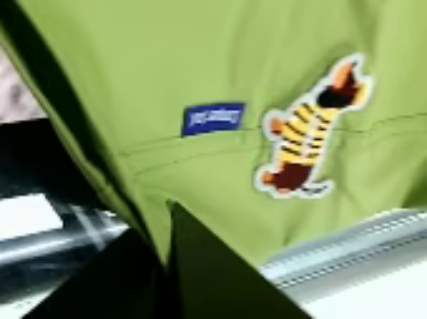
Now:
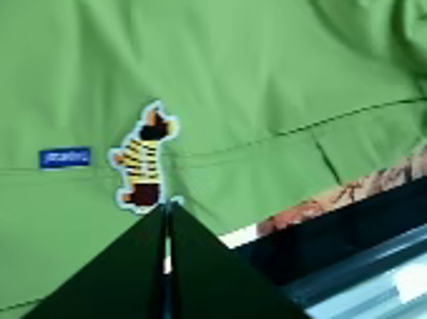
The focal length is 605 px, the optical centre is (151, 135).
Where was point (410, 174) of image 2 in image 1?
out of view
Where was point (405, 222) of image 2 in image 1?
out of view
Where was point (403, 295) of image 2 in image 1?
out of view
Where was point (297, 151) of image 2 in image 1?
out of view
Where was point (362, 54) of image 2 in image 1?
out of view
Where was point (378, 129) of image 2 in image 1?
out of view
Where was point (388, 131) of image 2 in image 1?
out of view
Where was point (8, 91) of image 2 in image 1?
out of view
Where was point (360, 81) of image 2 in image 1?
out of view
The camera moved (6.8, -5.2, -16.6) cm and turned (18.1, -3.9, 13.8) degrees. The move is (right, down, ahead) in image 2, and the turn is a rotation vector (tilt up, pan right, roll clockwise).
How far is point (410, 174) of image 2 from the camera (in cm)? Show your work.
Same point in image 1: out of view, so can't triangulate
Estimated depth ≈ 51.1 cm
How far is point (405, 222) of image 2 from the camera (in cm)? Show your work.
Same point in image 1: out of view, so can't triangulate
Estimated depth ≈ 51.4 cm
